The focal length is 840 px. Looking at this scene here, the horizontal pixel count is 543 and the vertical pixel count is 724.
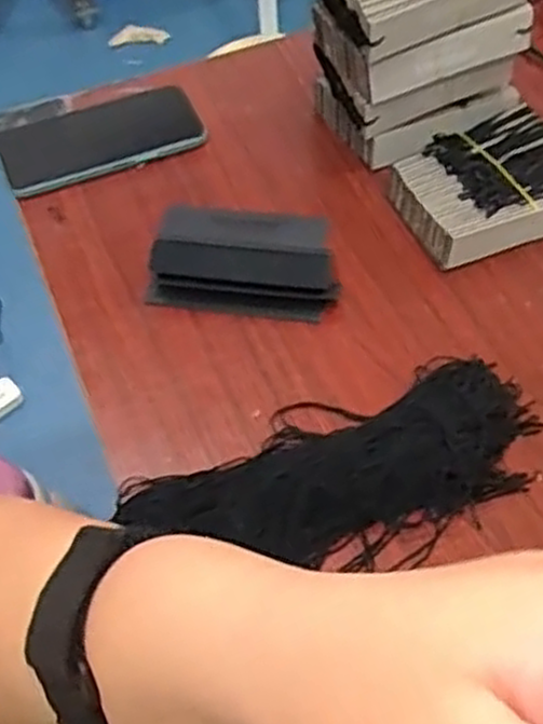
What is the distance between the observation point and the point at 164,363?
1.871ft

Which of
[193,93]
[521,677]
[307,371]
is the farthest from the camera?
[193,93]

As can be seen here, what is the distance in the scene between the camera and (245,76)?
2.473 ft

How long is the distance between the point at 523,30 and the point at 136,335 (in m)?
0.35

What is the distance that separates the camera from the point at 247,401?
1.790ft

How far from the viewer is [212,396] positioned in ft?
1.80

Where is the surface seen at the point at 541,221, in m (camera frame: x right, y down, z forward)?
(0.192, -0.100, 0.596)

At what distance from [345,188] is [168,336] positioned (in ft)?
0.62

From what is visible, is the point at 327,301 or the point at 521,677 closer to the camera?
the point at 521,677

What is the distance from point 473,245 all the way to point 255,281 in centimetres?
15.4

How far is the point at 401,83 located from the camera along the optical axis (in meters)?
0.60

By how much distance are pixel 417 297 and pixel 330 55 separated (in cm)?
19.4

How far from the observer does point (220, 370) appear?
0.56m

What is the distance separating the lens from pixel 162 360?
57.2 centimetres

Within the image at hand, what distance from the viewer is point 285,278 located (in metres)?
0.58

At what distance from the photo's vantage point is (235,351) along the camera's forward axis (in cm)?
57.2

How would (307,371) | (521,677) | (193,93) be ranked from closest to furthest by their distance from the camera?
(521,677)
(307,371)
(193,93)

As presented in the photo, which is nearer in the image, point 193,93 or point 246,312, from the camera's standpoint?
point 246,312

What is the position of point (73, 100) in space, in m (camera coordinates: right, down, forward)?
(-0.169, -0.223, 0.728)

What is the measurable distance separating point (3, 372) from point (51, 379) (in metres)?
0.09

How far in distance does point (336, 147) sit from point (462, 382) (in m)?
0.27

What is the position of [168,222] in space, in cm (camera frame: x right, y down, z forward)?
(-7.7, -10.5, 64.0)
